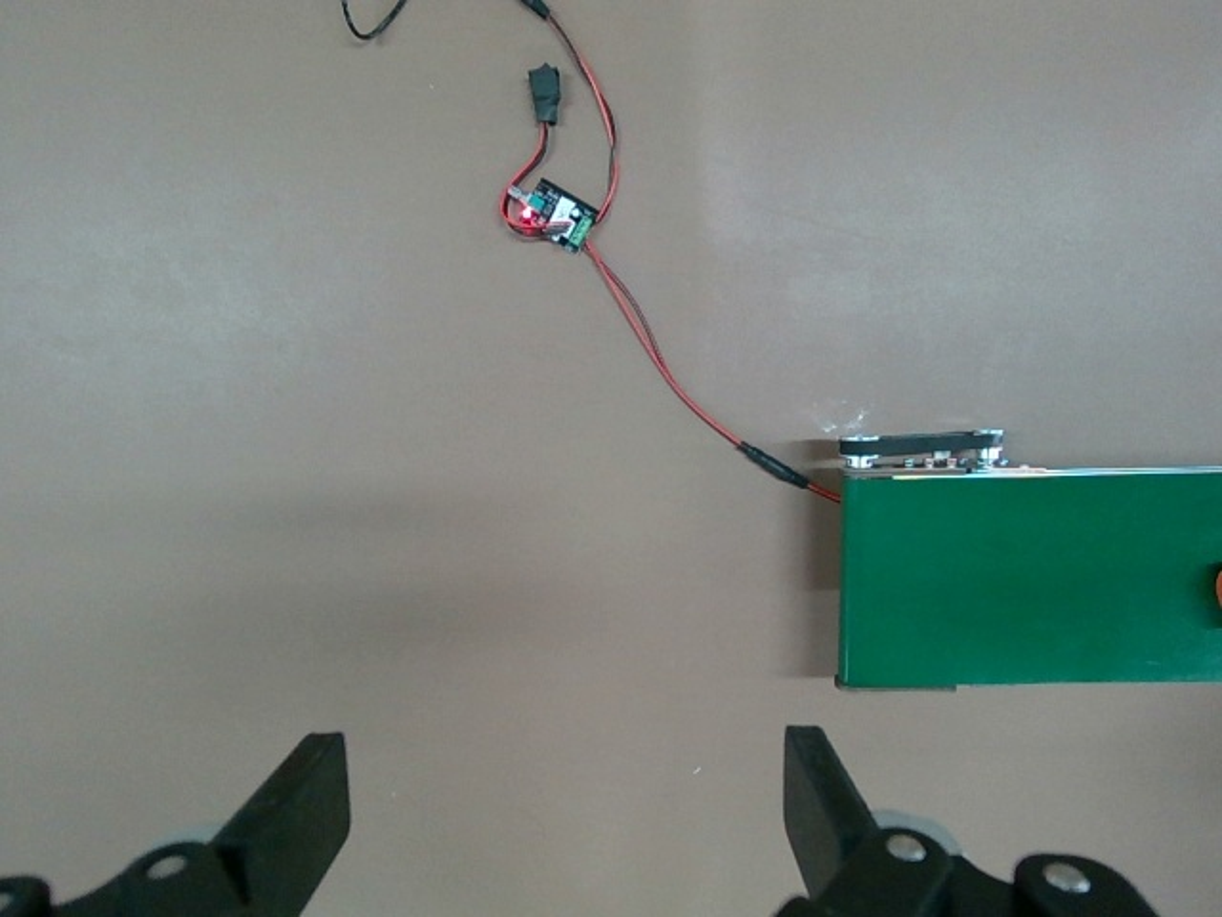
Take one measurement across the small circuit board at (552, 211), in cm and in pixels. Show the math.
Actual span: about 4.8 cm
Opposite edges: (530, 198), (587, 233)
Apparent span = sqrt((587 - 530)^2 + (233 - 198)^2) = 67 px
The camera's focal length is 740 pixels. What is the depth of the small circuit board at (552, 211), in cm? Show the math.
Depth = focal length * actual span / apparent span = 740 * 4.8 / 67 = 53.0 cm
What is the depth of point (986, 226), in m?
0.537
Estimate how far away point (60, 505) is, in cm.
58.5
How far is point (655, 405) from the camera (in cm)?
56.3
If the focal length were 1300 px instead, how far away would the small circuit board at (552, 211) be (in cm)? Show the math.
Depth = focal length * actual span / apparent span = 1300 * 4.8 / 67 = 93.1 cm
